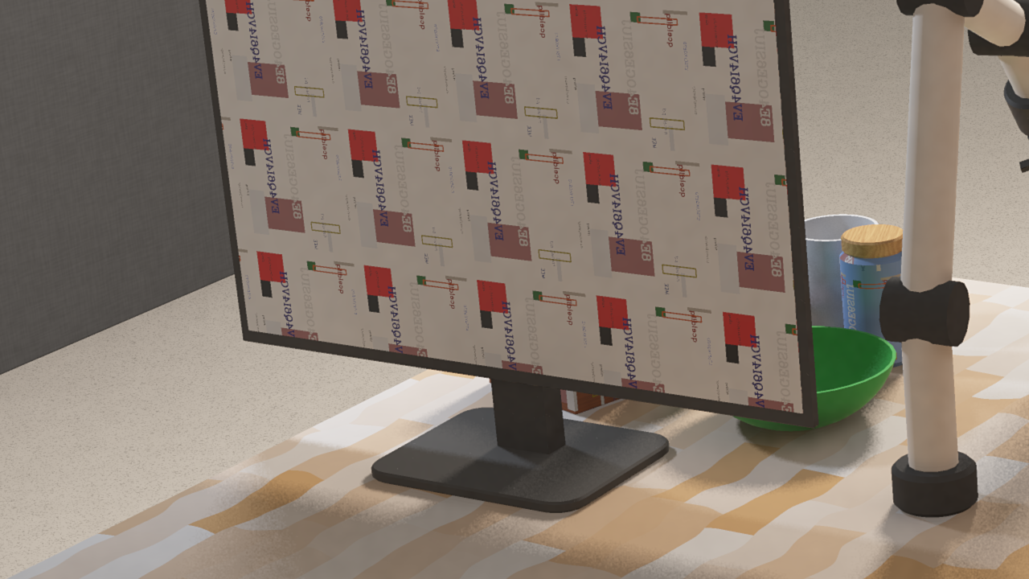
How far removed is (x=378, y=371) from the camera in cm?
526.1

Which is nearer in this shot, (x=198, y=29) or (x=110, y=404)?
(x=110, y=404)

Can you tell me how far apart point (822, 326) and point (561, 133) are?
458 millimetres

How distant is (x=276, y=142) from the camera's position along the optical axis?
266.6 centimetres

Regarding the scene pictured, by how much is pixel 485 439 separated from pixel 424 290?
0.145m

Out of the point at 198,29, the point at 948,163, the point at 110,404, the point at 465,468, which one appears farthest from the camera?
the point at 198,29

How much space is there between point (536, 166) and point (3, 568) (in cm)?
227.6

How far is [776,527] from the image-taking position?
2429 mm

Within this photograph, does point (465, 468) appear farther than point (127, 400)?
No

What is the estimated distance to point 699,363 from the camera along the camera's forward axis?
8.089 ft

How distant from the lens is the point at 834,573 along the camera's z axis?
91.85 inches

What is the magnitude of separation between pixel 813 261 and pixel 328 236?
464 mm

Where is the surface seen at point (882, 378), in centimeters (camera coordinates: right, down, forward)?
(31.5, 7.6, 260.5)

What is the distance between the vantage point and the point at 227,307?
5.691 m

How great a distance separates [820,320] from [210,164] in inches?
122.14

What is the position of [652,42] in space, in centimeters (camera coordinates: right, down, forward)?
(10.9, -19.5, 239.5)

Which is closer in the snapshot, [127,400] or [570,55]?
[570,55]

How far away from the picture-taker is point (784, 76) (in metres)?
2.333

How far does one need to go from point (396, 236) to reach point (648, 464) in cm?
29.2

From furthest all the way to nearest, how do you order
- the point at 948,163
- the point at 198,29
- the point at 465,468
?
the point at 198,29 → the point at 465,468 → the point at 948,163

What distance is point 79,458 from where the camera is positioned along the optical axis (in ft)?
16.379

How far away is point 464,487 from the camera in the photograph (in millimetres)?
2552

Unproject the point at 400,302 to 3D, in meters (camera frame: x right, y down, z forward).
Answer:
(-0.099, 0.012, 2.638)
